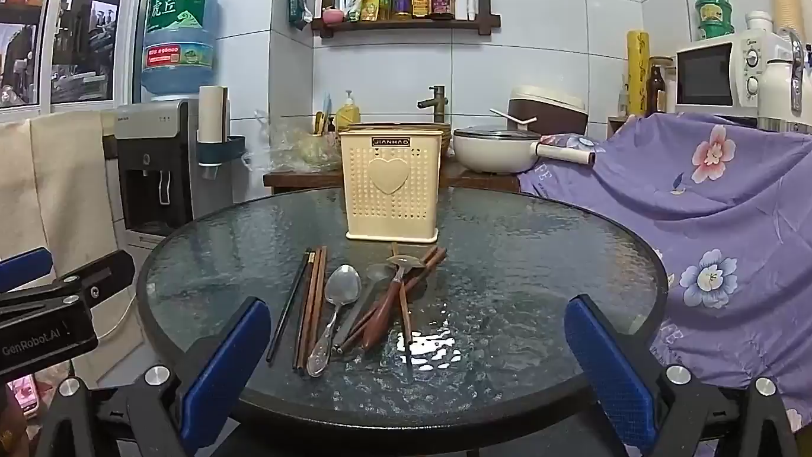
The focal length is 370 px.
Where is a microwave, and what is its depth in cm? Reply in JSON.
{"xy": [718, 72], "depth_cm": 76.1}
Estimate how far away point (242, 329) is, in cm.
9.2
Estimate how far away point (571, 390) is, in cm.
21.0
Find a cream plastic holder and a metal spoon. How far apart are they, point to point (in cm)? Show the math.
Cream plastic holder: pixel (392, 168), depth: about 49.9 cm
Metal spoon: pixel (342, 288), depth: about 35.0 cm
Gap across the image: about 13.4 cm
Depth gap = 49.9 - 35.0 = 14.9 cm
Distance = sqrt(gap across the image^2 + depth gap^2) = sqrt(13.4^2 + 14.9^2) = 20.0 cm
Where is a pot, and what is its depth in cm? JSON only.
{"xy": [483, 149], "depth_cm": 104.9}
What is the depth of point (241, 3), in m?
1.046
